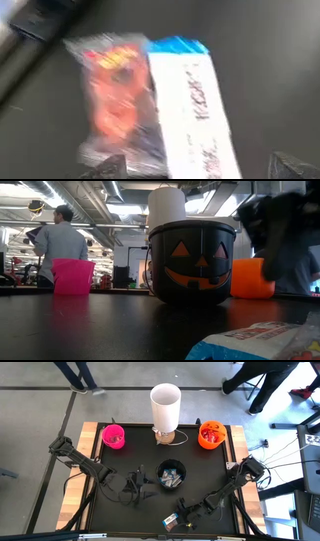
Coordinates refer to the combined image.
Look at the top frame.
Operator: The red-orange packet near 114,103, left of the hand or right of it?
Robot: left
Operator: After going 0.08 m forward, am I still short of the blue-and-white bar near 202,155?
Robot: no
Operator: What is the depth gap between the gripper fingertips and the red-orange packet near 114,103, along the approach direction only (meters)? No need to be exact.
Robot: about 0.05 m
